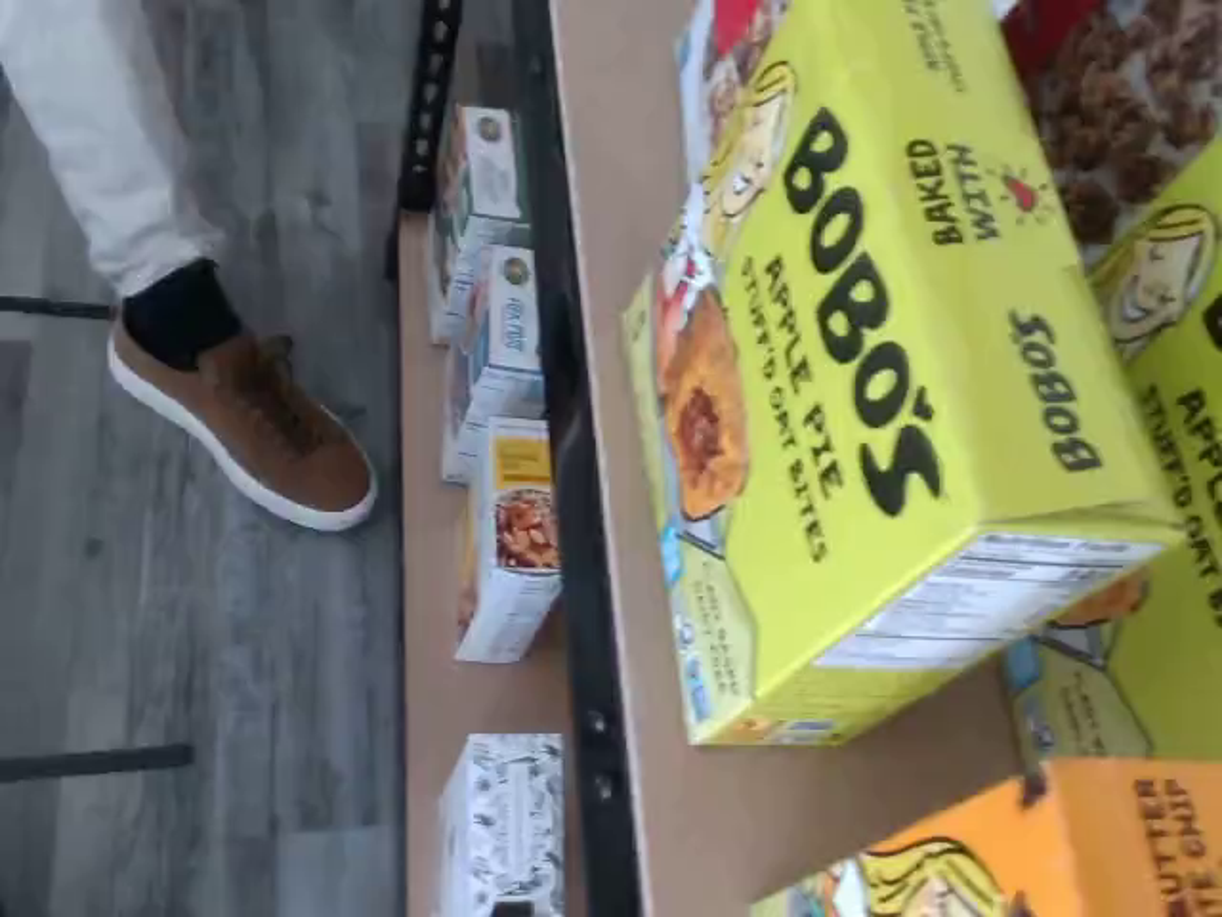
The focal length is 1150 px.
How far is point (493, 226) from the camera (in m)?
1.00
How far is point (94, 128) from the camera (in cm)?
94.1
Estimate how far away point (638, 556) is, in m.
0.36
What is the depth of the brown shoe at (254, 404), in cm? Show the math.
Real size ≈ 10.7 cm
Endpoints: (212, 453), (288, 367)
Size in pixels = √((288 − 212)² + (453 − 367)²) = 115 px
Depth = focal length × real size ÷ size in pixels = 1150 × 10.7 ÷ 115 = 107.0 cm
